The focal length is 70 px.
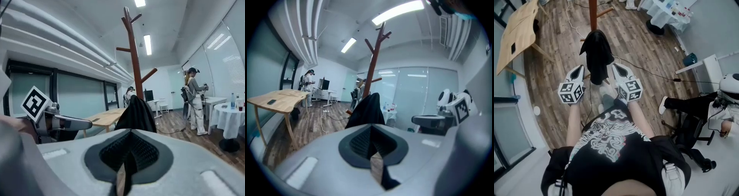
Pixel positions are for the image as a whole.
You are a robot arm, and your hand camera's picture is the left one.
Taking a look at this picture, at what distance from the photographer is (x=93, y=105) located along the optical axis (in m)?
2.26

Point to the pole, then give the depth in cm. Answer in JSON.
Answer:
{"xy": [133, 54], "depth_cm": 33.1}

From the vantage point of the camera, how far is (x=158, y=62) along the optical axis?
146.00 inches

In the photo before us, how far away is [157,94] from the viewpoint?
12.476 ft

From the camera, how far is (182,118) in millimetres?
2297

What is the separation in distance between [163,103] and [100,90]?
3338mm

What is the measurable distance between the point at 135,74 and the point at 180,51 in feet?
14.90

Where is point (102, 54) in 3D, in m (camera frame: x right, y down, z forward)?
(-0.446, -0.929, 1.408)

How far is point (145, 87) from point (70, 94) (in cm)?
363.5

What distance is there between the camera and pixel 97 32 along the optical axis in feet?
6.39

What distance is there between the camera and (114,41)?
2.54 meters

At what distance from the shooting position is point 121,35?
2.27 metres

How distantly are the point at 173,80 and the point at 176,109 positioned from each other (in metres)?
1.67

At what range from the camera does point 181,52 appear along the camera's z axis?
2.65 meters

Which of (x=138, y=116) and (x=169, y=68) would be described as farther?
(x=169, y=68)

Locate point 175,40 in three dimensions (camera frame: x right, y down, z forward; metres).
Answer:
(2.536, -2.811, 2.384)

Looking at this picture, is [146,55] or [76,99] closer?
[76,99]

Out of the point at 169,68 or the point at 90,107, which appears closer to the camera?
the point at 90,107
